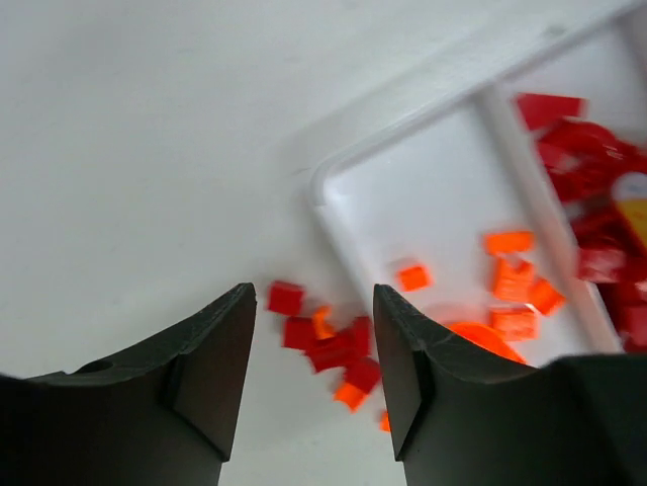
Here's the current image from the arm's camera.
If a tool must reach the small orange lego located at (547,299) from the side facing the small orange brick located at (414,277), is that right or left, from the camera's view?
left
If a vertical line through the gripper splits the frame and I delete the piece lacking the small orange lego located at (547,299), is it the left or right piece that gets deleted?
left
